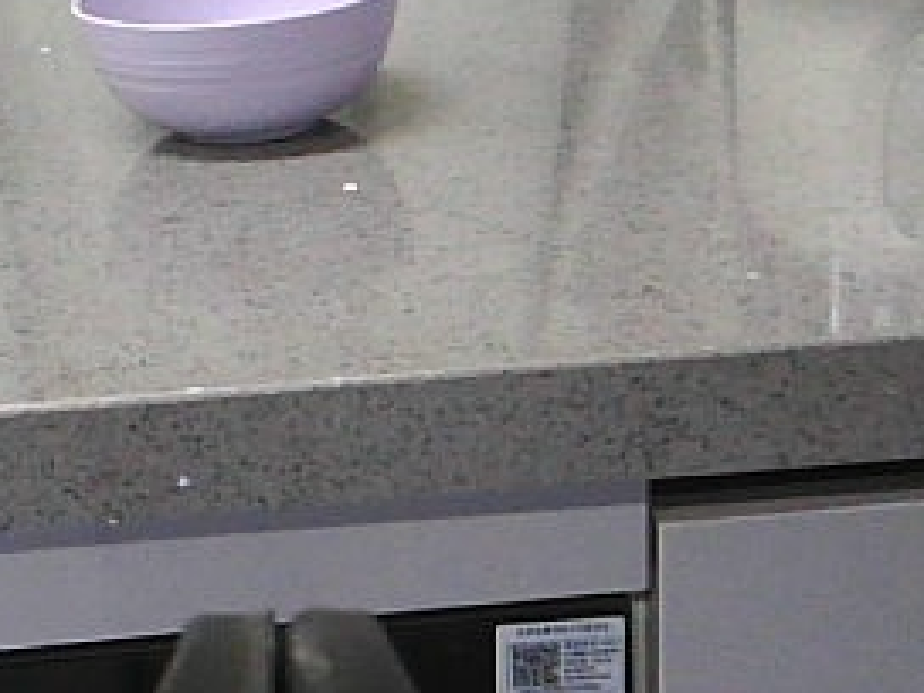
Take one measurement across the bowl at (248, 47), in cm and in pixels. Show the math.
Actual size ≈ 11.4 cm
Edges: (90, 47), (385, 47)
Apparent size = 385 - 90 = 295 px
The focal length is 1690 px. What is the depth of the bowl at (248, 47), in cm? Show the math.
Distance = focal length × actual size / apparent size = 1690 × 11.4 / 295 = 65.3 cm
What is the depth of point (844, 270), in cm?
50.7
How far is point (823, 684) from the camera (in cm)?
52.3
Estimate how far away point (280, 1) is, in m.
0.74
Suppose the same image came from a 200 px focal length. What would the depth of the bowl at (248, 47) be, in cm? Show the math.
Distance = focal length × actual size / apparent size = 200 × 11.4 / 295 = 7.7 cm
